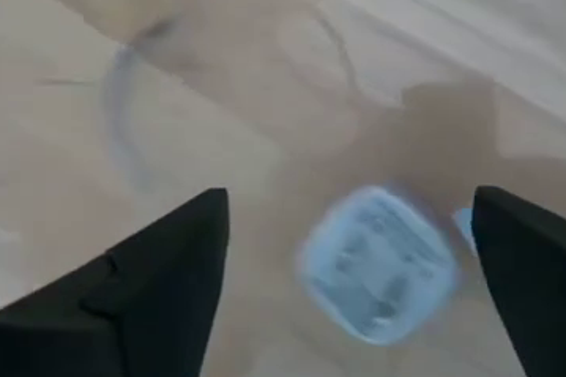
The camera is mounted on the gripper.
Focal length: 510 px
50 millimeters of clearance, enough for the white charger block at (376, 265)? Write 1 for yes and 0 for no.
1
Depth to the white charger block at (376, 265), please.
~112 millimeters
